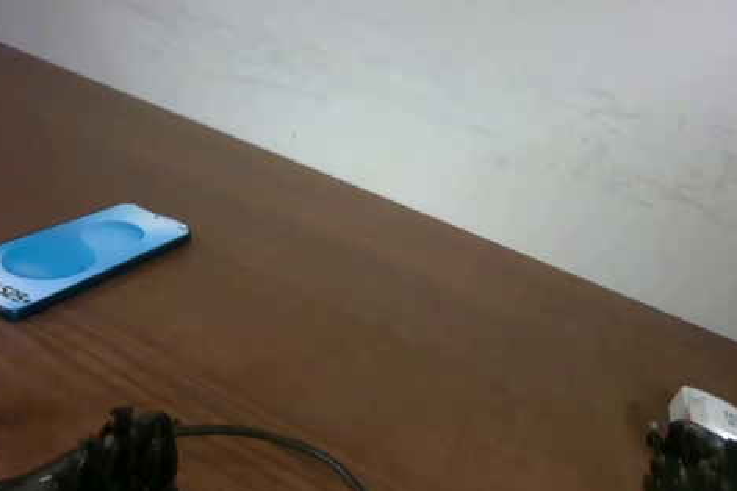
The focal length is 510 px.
**Is the phone seen at (x=22, y=274) on the left or right of the gripper as seen in the photo? Use a full sentence.**
Relative to the gripper, the phone seen at (x=22, y=274) is on the left.

